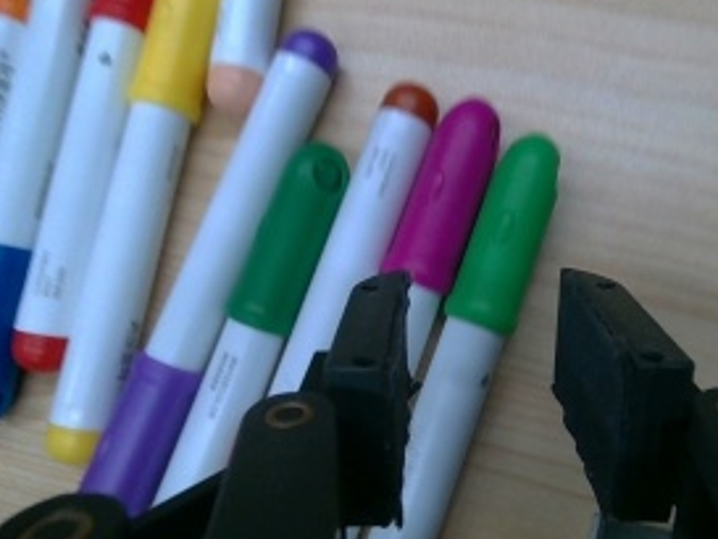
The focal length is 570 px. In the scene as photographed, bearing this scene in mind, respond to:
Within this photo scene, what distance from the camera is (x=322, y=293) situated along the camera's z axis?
5.38 inches

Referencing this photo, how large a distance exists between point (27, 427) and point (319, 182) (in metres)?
0.102

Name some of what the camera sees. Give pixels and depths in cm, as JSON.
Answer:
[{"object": "magenta-capped marker", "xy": [445, 198], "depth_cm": 13.3}, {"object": "green-capped marker", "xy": [498, 258], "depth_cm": 12.7}]

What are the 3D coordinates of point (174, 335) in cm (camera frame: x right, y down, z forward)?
(-4.3, 1.6, 14.2)

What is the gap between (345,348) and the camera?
0.075 meters

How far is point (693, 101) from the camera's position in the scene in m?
0.136

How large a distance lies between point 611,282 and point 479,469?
0.069 meters

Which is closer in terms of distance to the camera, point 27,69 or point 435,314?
point 435,314

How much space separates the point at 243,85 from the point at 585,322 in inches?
4.29

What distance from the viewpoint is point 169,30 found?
153 mm

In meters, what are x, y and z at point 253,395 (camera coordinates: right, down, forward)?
(-0.024, 0.030, 0.138)

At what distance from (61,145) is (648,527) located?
174 mm

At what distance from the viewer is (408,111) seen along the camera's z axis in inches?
5.48

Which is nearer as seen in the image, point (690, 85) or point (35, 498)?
point (690, 85)

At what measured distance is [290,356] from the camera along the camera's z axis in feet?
0.446

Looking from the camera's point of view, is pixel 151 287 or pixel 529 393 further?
pixel 151 287

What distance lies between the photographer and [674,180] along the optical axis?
13.4 cm

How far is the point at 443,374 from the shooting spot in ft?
0.419
